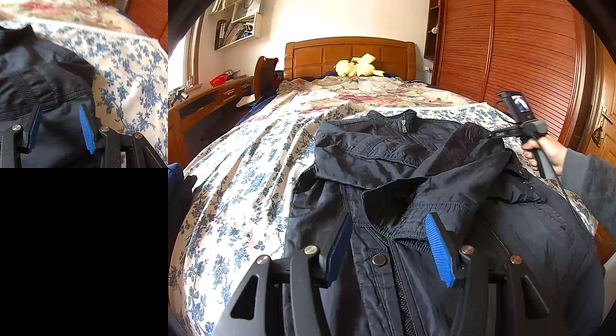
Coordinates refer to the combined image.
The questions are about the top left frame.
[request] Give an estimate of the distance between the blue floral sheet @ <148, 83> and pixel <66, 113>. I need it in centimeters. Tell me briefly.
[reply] Estimated: 25.1 cm.
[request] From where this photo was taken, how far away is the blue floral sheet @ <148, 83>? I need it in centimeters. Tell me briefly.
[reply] Maybe 29.2 cm.
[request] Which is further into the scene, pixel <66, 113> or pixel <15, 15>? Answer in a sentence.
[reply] I'd go with pixel <15, 15>.
